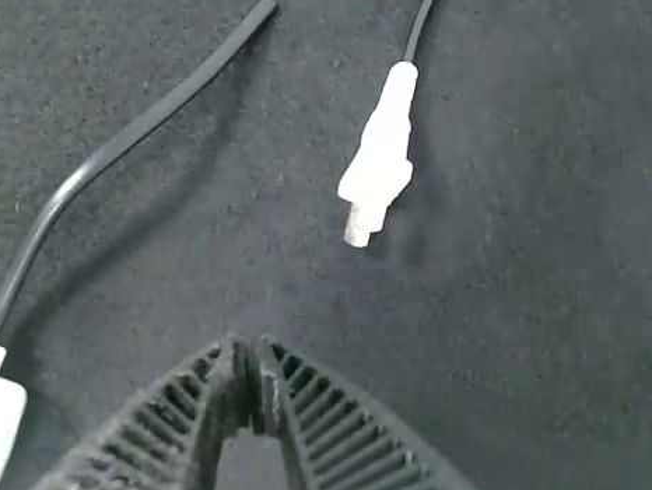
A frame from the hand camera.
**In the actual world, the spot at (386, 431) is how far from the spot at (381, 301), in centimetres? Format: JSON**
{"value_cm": 7.7}

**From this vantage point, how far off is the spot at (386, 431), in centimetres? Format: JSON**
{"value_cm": 9.7}

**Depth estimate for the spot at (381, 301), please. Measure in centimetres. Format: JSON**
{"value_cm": 17.3}

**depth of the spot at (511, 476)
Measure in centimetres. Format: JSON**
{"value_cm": 16.4}

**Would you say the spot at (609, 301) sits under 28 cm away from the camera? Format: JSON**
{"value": true}

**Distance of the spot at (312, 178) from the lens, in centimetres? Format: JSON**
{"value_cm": 18.0}

